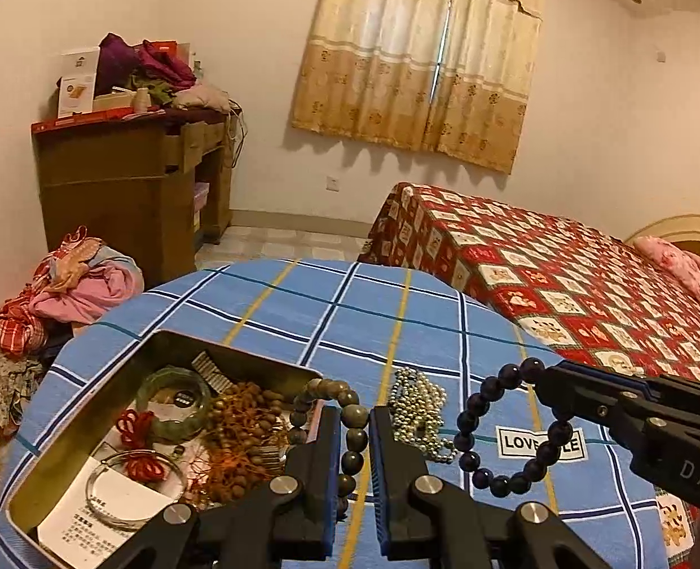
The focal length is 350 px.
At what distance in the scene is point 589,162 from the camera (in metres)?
2.124

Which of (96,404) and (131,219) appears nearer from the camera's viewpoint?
(96,404)

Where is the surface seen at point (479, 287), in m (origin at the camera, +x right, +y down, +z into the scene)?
(0.259, 0.002, 0.665)

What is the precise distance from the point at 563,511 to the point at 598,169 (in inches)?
113.39

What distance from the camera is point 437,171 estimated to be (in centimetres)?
223.4

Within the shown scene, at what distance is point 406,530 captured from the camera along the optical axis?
6.2 centimetres

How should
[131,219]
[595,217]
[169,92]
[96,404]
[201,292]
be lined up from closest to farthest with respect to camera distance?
[96,404] → [201,292] → [131,219] → [169,92] → [595,217]

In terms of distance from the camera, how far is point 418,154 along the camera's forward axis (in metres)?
2.170

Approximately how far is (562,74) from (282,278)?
8.660 ft

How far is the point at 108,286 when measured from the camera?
93.8 cm

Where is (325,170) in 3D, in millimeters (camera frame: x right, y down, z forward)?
(-156, -747, 2180)

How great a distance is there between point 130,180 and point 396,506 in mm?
1237

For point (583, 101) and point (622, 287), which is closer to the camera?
point (622, 287)

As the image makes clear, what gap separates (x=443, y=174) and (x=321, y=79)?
3.344 ft

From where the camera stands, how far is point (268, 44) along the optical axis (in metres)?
1.719

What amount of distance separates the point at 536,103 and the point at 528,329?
224.4 centimetres

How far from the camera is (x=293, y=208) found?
2284mm

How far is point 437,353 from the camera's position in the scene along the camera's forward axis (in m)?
0.362

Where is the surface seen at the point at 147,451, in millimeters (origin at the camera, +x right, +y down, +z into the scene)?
(-139, 109, 187)

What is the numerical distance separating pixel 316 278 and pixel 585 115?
2.687 metres

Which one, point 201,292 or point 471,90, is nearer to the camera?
point 201,292

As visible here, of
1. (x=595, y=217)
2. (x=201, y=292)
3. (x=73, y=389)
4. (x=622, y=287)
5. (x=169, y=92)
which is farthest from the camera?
(x=595, y=217)

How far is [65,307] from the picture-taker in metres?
0.810
